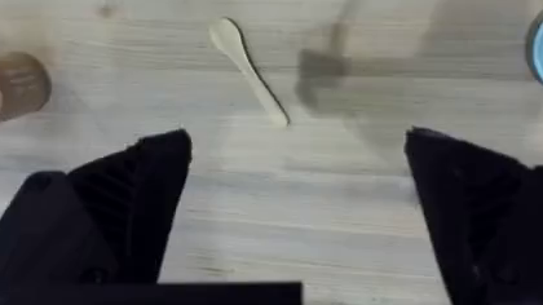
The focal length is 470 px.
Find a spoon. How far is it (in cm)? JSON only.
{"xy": [248, 71], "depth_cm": 41.5}
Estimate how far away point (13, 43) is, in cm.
45.2
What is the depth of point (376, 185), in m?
0.424
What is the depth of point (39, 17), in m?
0.442
